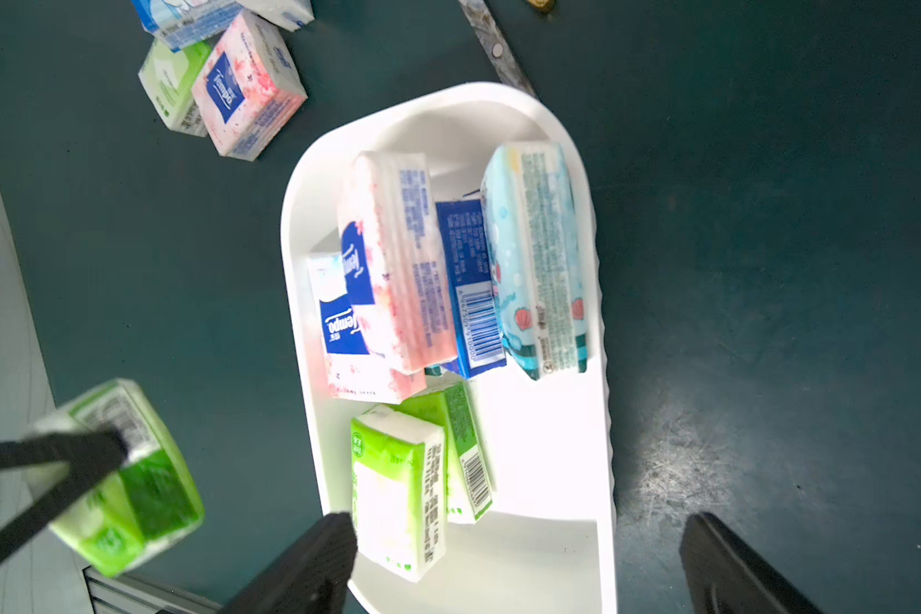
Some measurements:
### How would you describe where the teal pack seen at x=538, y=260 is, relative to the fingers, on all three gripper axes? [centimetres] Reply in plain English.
Move the gripper 0.5 cm to the right, 5.0 cm up and 6.2 cm forward.

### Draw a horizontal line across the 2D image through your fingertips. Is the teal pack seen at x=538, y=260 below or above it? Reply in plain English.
The teal pack seen at x=538, y=260 appears above the fingertips in the 2D image.

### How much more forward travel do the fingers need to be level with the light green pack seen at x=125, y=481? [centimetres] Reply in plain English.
6.3 cm from the fingertips.

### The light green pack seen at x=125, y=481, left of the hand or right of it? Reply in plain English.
Left, as far as I can tell.

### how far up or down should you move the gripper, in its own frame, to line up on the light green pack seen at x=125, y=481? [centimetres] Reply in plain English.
The up/down offset of the light green pack seen at x=125, y=481 from the tool axis, in the end effector's frame, is 5.0 cm down.

